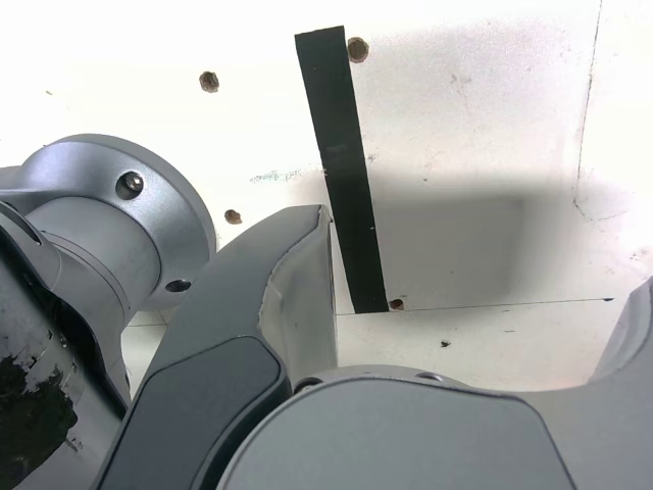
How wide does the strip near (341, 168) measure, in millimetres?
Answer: 19 millimetres
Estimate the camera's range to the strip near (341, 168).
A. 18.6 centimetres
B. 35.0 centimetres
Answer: A. 18.6 centimetres
